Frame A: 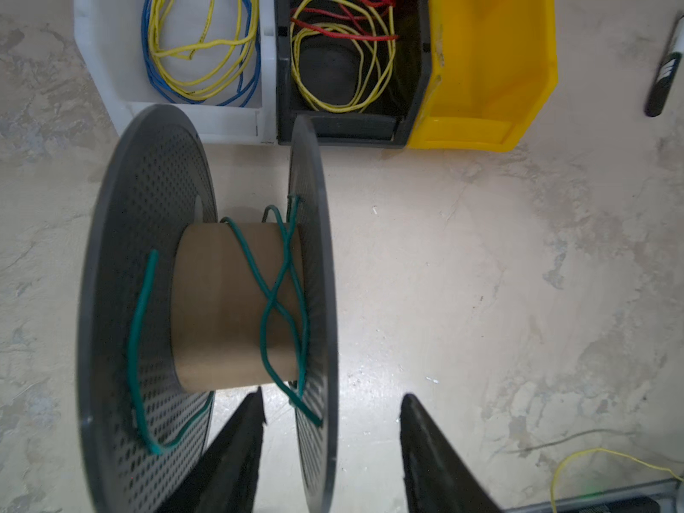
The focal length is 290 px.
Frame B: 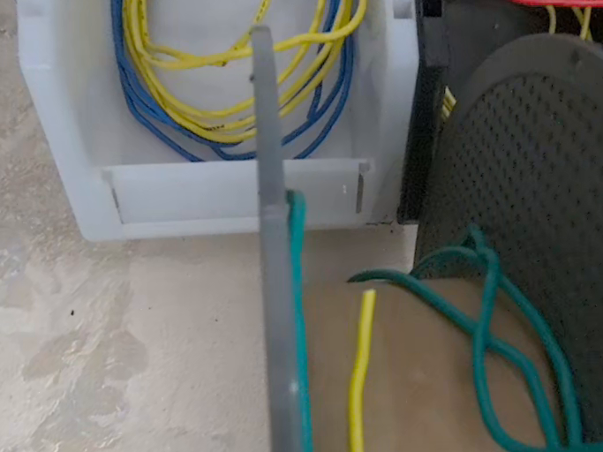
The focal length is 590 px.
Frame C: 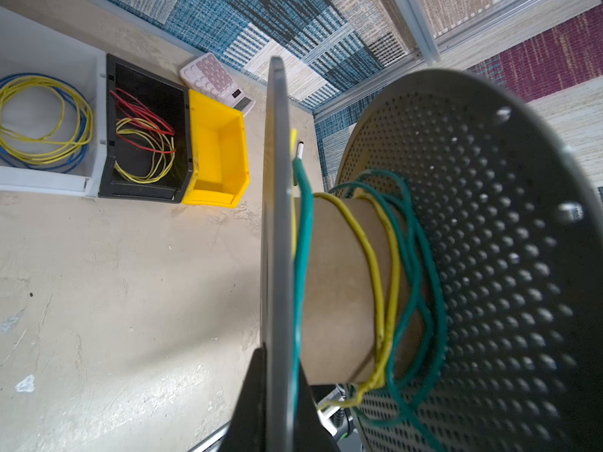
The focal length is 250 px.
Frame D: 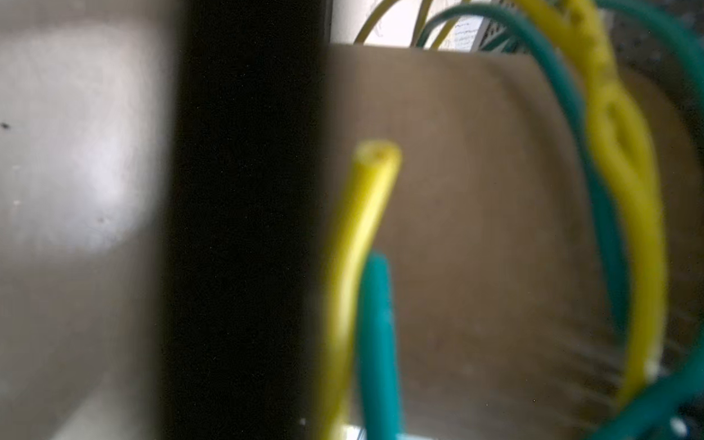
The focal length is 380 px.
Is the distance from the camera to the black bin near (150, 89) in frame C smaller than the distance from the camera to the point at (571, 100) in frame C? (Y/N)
Y
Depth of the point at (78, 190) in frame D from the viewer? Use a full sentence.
Relative to the camera, the point at (78, 190) in frame D sits at a depth of 3.2 inches.
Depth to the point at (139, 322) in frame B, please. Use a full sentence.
Looking through the camera, the point at (139, 322) in frame B is about 10.2 inches away.
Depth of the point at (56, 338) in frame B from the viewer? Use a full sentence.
The range from the camera to the point at (56, 338) in frame B is 10.1 inches.
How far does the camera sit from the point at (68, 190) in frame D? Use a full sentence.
The distance between the lens and the point at (68, 190) in frame D is 3.1 inches.
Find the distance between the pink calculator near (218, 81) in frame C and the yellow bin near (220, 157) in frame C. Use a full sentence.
The yellow bin near (220, 157) in frame C lies at a distance from the pink calculator near (218, 81) in frame C of about 6.3 inches.
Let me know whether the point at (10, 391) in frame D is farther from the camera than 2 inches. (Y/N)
Y
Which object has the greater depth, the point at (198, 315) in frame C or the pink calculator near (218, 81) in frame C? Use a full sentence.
Out of the point at (198, 315) in frame C and the pink calculator near (218, 81) in frame C, the one further from the camera is the pink calculator near (218, 81) in frame C.
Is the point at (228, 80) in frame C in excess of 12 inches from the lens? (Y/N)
Y
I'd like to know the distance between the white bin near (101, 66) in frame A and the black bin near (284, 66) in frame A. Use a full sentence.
The real-world distance between the white bin near (101, 66) in frame A and the black bin near (284, 66) in frame A is approximately 4.7 inches.
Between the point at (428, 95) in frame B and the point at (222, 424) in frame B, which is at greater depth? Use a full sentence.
Comparing the point at (222, 424) in frame B and the point at (428, 95) in frame B, the more distant object is the point at (222, 424) in frame B.
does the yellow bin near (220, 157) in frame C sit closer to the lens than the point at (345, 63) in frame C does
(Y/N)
Y
